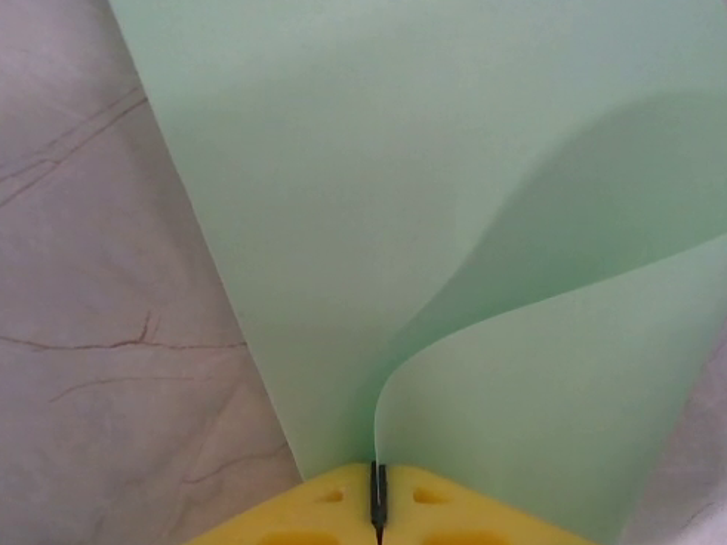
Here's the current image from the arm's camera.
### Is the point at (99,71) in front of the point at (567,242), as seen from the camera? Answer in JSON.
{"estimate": true}

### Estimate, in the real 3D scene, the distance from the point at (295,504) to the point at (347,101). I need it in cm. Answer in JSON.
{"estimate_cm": 5.6}

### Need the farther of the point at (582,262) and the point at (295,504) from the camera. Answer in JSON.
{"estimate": "point at (582,262)"}

